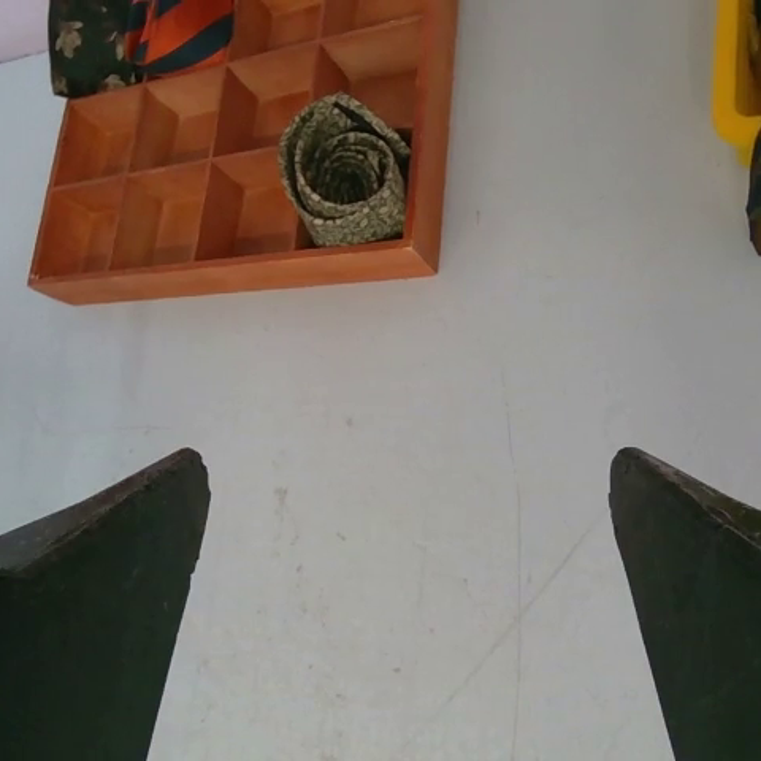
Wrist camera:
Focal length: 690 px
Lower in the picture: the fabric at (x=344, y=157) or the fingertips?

the fingertips

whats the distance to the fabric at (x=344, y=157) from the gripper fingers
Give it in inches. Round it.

14

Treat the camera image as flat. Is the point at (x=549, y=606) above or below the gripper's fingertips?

below

